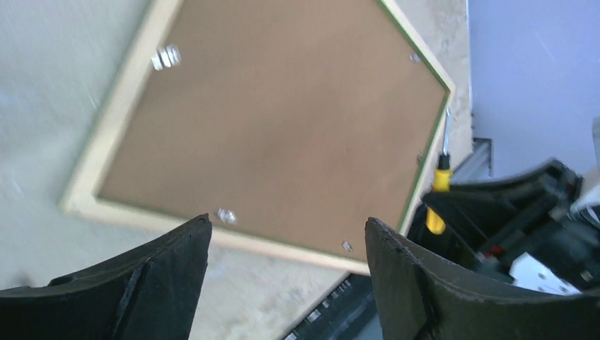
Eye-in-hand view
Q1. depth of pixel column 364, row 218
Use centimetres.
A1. 42.3

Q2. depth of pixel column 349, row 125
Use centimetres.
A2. 36.9

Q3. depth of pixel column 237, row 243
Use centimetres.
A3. 30.2

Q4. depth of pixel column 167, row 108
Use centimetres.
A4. 23.8

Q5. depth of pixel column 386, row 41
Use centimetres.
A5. 38.5

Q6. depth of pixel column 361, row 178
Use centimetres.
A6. 40.3

